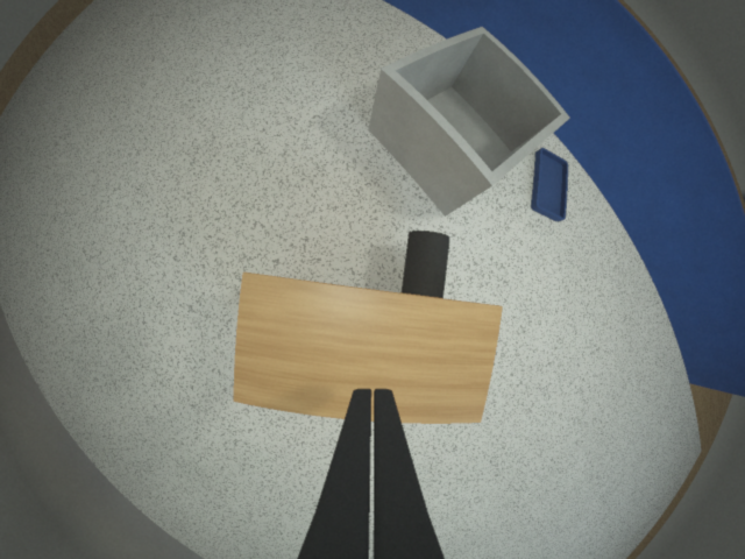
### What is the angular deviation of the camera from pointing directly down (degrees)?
6°

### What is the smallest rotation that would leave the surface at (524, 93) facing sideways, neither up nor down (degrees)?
0°

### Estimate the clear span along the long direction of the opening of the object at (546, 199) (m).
0.07 m

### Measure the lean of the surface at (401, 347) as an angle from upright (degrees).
90°

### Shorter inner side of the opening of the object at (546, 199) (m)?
0.04 m

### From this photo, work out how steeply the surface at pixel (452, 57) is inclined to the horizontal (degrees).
90°

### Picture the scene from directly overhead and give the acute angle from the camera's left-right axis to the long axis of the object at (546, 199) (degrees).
75°

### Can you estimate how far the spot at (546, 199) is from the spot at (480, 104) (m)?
0.12 m

